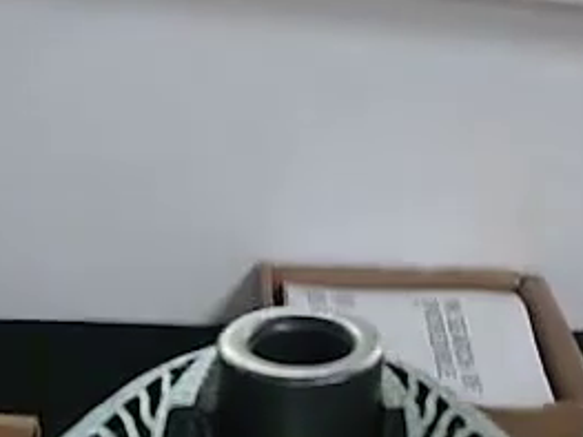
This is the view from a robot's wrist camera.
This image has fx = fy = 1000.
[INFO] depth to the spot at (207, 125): 55 centimeters
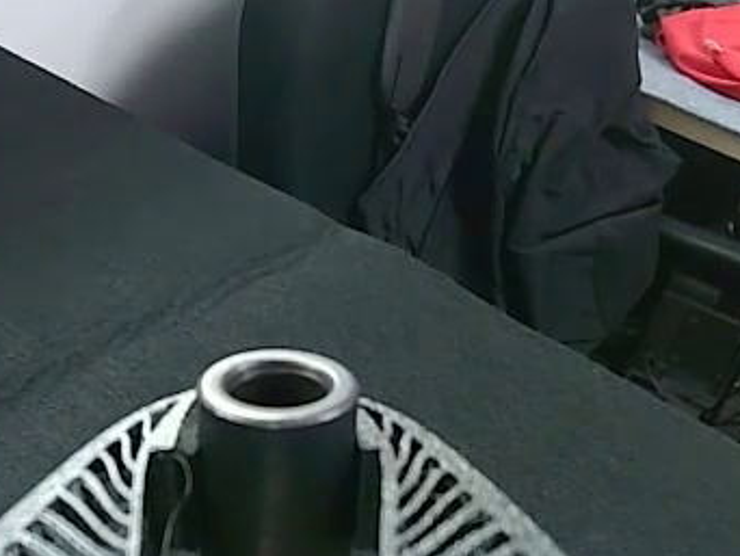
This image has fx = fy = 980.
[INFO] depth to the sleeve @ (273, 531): 12 centimeters
